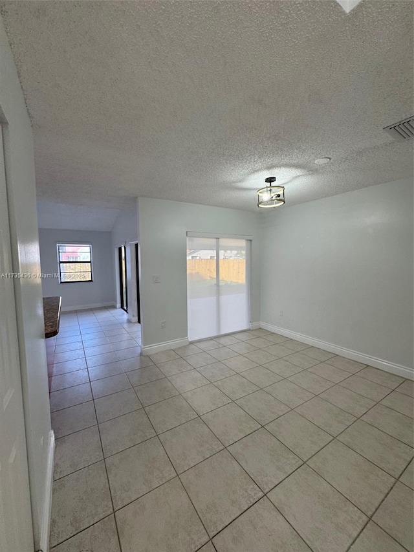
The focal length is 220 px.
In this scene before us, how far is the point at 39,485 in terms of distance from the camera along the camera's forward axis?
4.01 ft

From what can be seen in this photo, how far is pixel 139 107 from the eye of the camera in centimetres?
144

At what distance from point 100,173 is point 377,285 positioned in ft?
12.6

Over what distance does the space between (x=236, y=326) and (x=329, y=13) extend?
4340 millimetres

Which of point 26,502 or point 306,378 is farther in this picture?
point 306,378

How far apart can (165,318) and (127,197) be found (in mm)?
2070

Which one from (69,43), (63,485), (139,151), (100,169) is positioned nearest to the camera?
(69,43)

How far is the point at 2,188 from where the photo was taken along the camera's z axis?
0.90 meters

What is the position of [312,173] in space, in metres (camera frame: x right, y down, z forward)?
(1.23, -1.19, 2.59)

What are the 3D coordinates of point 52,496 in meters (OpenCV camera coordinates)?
(-1.02, 1.46, 1.47)

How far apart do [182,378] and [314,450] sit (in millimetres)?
1600

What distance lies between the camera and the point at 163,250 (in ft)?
12.1

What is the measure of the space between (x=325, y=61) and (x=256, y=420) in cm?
267

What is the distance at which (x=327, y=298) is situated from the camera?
363 centimetres

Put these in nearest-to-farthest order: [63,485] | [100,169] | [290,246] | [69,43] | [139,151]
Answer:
[69,43] < [63,485] < [139,151] < [100,169] < [290,246]

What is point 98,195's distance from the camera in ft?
11.3

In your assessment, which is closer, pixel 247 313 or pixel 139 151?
pixel 139 151

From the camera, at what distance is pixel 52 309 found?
2.99 meters

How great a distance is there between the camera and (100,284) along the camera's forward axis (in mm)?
7117

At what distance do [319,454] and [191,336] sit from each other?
2.66 metres

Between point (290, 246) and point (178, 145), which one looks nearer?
point (178, 145)

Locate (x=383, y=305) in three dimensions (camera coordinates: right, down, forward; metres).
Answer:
(2.39, 0.40, 3.01)

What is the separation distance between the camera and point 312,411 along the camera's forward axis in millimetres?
2254
